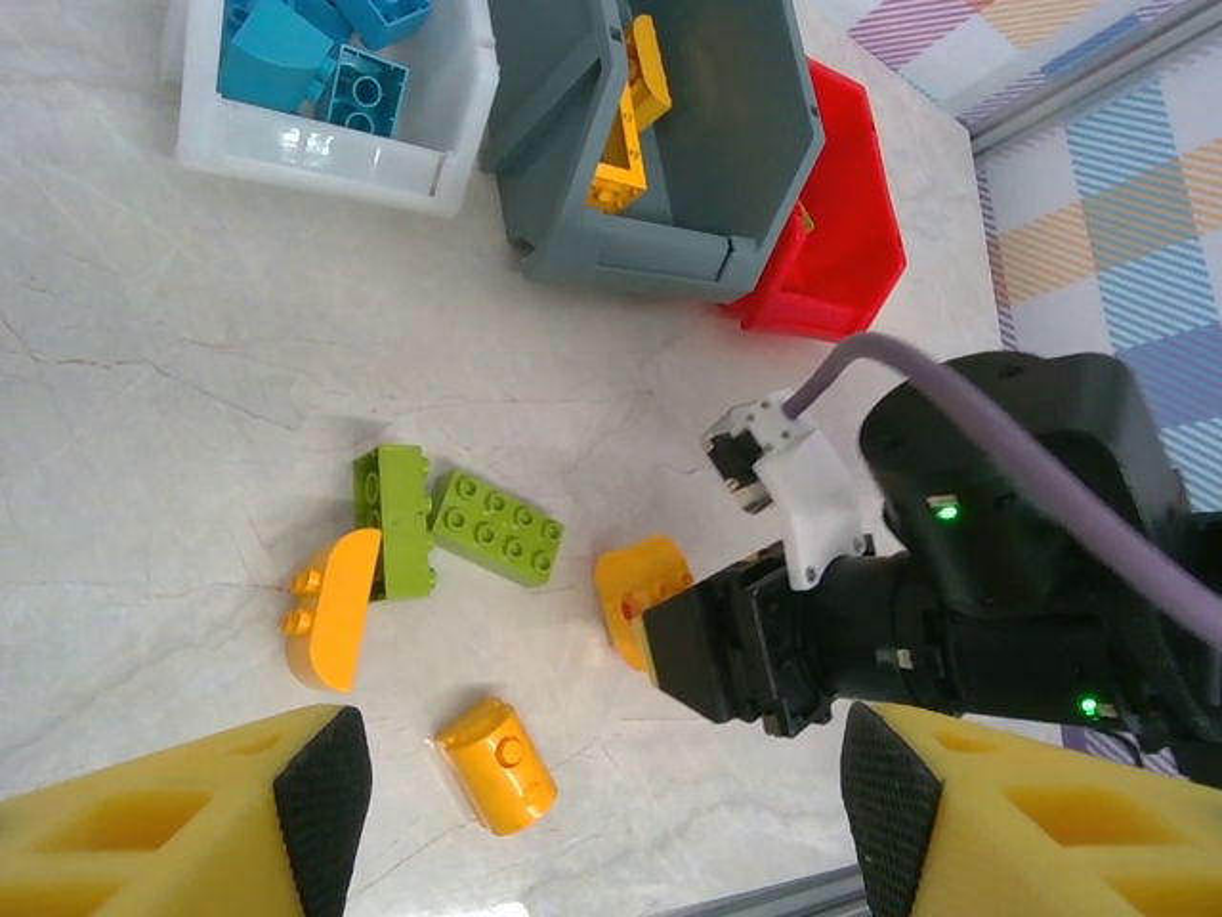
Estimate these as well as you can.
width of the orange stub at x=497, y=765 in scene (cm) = 3.5
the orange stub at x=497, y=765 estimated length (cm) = 5.6
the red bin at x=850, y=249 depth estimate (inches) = 21.1
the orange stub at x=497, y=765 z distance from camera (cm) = 31.2
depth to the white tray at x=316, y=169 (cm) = 31.3
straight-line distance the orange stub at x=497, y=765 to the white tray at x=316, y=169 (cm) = 26.1
